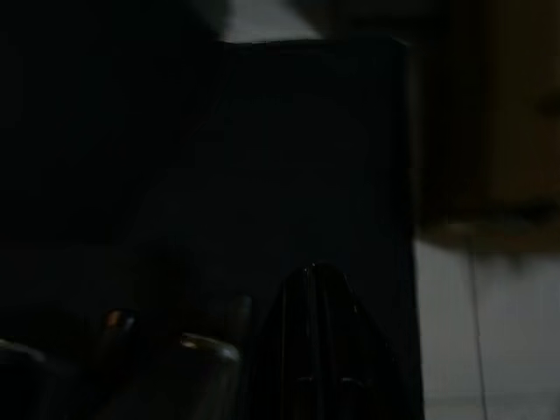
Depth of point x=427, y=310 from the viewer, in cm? 61.9
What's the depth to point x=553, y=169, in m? 0.349
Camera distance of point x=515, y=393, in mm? 605
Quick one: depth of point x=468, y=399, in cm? 60.0
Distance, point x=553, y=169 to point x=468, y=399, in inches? 17.6
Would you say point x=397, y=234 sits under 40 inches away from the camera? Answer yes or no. yes
